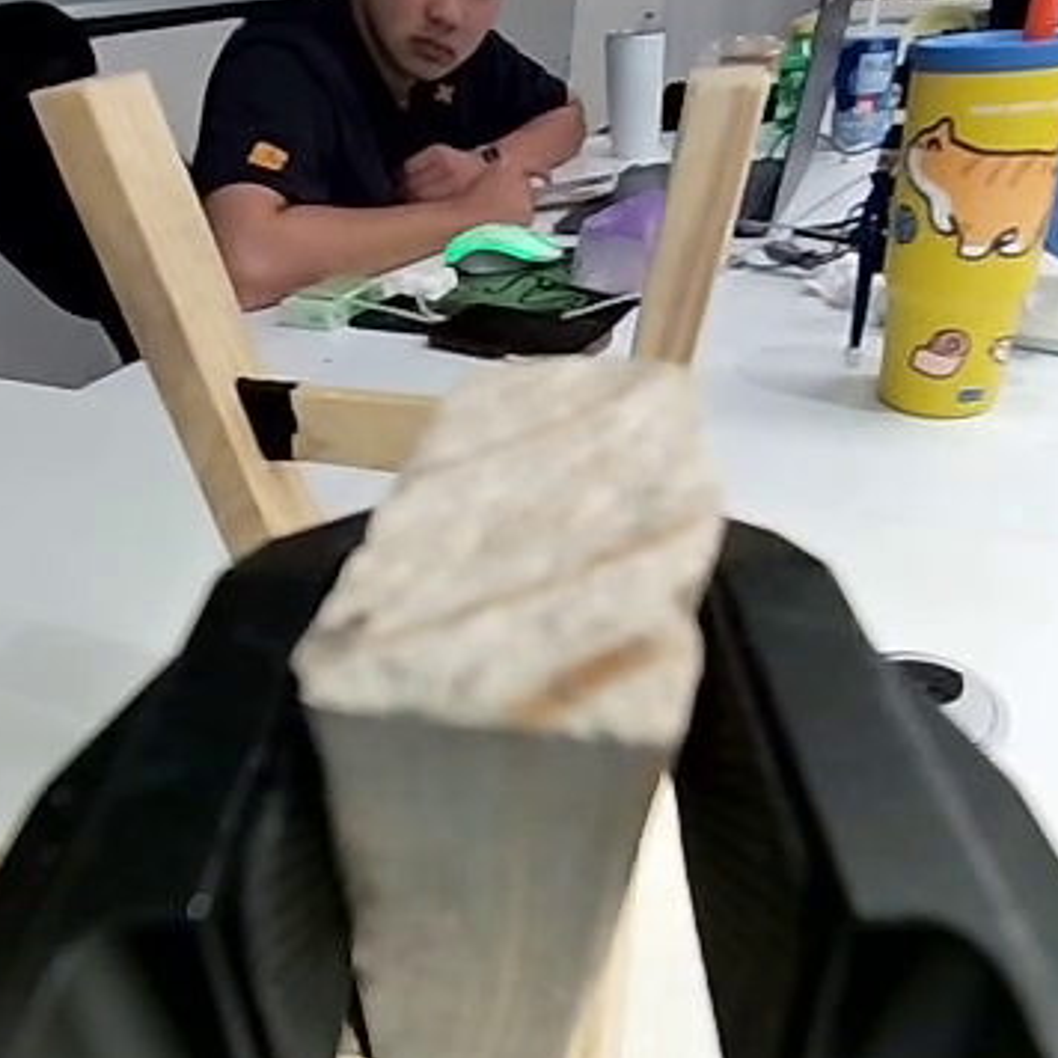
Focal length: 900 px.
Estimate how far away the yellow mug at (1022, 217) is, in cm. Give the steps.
Physical size: about 19.6 cm
Endpoints: (998, 396), (1047, 43)
Apparent size = sqrt((1047 - 998)^2 + (396 - 43)^2) = 356 px
Depth = focal length * physical size / apparent size = 900 * 19.6 / 356 = 49.6 cm
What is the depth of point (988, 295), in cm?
51.3
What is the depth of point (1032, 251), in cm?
50.3
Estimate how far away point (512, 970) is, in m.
0.077
